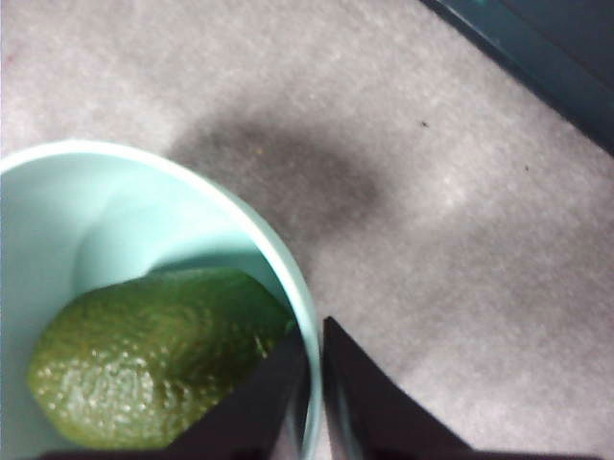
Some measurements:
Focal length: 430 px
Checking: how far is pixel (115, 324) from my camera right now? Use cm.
11.9 centimetres
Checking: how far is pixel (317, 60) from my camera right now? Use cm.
14.5 centimetres
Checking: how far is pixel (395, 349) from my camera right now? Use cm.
15.2 centimetres
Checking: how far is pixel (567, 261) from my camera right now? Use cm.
13.6 centimetres
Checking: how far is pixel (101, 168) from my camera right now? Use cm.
12.4 centimetres
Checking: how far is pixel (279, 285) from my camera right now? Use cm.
14.7 centimetres
